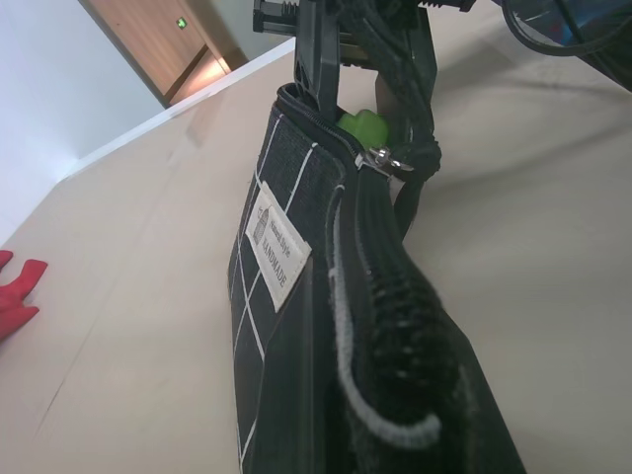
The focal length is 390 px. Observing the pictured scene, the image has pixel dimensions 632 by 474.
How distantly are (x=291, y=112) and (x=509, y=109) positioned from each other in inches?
6.71

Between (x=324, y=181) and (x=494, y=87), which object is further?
(x=494, y=87)

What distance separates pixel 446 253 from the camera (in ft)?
0.637

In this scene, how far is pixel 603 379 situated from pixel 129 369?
0.858 ft

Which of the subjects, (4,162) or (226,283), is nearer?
(226,283)

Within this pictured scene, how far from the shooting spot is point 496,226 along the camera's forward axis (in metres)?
0.190

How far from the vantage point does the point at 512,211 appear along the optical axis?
0.191 metres

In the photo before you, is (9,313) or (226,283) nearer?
(226,283)

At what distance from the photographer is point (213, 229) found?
338mm

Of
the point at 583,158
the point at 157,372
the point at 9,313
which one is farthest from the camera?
the point at 9,313

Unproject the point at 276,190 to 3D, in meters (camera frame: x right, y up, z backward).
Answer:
(-0.016, 0.017, -0.154)

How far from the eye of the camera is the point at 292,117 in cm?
14.6

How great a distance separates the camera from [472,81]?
0.971ft

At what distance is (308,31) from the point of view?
0.508 feet

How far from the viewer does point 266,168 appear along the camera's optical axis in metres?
0.176

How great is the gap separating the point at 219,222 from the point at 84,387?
0.160 m

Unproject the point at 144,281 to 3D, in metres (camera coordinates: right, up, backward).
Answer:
(-0.150, -0.043, -0.336)

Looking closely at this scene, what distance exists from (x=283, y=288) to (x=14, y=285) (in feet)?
1.587

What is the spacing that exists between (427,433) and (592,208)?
0.521 ft

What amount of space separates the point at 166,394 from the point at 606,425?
21.0cm

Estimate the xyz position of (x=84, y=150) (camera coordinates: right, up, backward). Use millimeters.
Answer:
(-584, 205, -969)

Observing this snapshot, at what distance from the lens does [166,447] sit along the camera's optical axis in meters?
0.197

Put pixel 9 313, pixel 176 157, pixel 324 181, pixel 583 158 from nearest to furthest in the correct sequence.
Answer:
1. pixel 324 181
2. pixel 583 158
3. pixel 9 313
4. pixel 176 157
